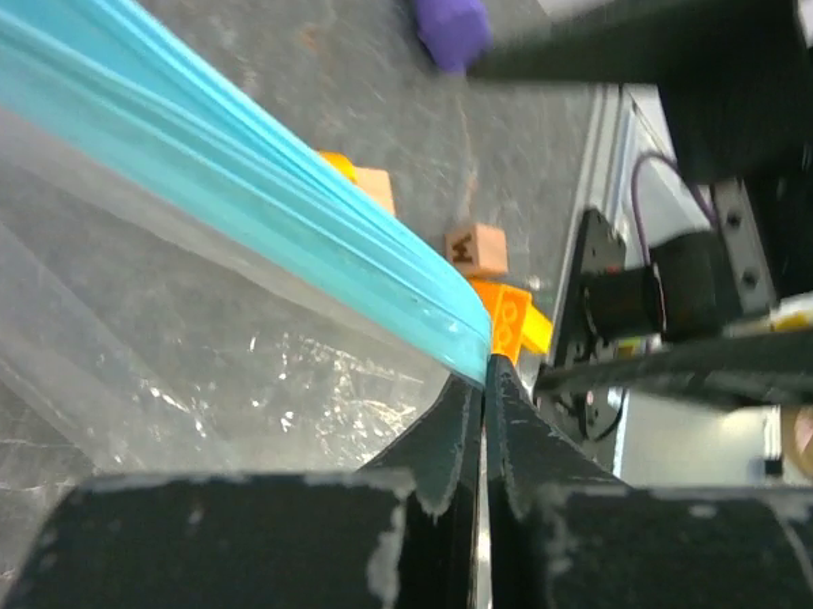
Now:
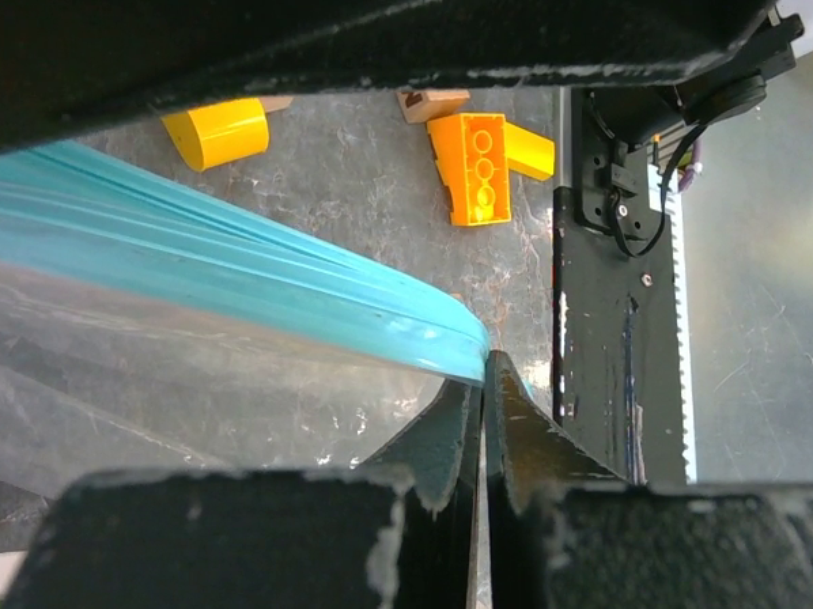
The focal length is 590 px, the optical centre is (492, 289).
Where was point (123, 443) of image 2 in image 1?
hidden
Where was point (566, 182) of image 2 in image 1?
[550, 362]
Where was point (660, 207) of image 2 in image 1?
[615, 405]
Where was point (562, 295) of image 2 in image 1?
hidden
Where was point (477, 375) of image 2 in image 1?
on the gripper
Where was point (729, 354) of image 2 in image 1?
hidden
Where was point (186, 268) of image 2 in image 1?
moved
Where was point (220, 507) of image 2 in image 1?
on the gripper
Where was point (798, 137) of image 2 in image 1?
hidden
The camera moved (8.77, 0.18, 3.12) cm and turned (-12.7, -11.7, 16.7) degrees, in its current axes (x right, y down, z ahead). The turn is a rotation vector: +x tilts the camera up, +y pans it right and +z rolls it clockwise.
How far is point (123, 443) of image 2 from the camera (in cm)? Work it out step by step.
In image 1: hidden, so can't triangulate
Depth by eye ≈ 24.0 cm
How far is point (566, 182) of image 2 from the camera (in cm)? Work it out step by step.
In image 1: (550, 362)
Lens distortion: small
Without the rotation = (550, 362) rotated by (12.7, 11.7, -16.7) degrees = (675, 194)
Shift in x = 675 - 566 = 109 px
Pixels from centre = 675 - 492 = 183 px
Depth = (focal length · move right - pixels from centre · move ahead) / shift = (590 · 8.77 - 183 · 3.12) / 109 = (5174.3 - 570.96) / 109 = 4603.34 / 109 = 42.2 cm
